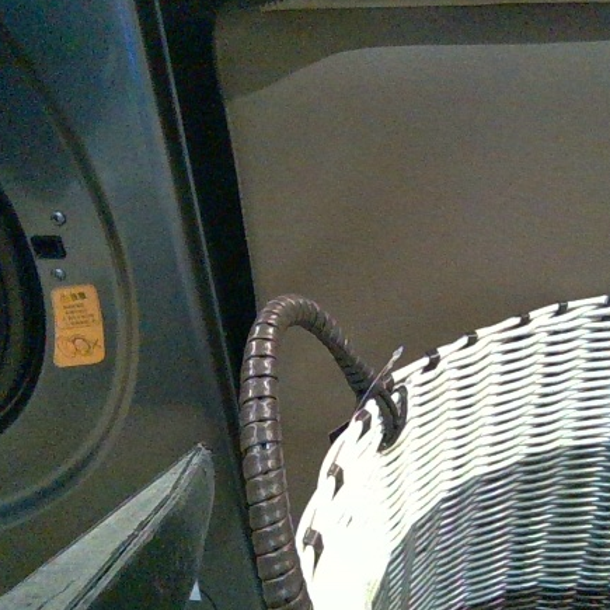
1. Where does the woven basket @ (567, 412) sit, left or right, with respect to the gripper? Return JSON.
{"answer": "right"}
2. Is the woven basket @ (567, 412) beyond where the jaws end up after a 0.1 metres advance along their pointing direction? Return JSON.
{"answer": true}
